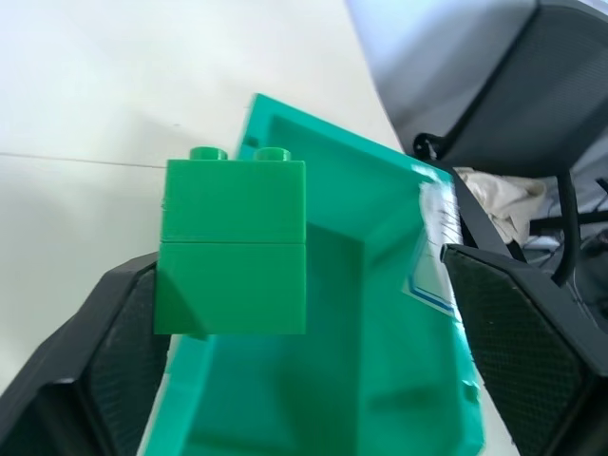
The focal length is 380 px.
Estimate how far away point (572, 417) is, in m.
0.059
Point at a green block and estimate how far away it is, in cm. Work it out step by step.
Position in the image: (216, 289)
Edge pixels: (157, 289), (305, 289)
Size in the image = 305 − 157 = 148 px
Physical size ≈ 3.4 cm
Distance = focal length × physical size ÷ size in the image = 380 × 3.4 ÷ 148 = 8.7 cm
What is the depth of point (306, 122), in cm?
22.0
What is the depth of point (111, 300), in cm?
6.9
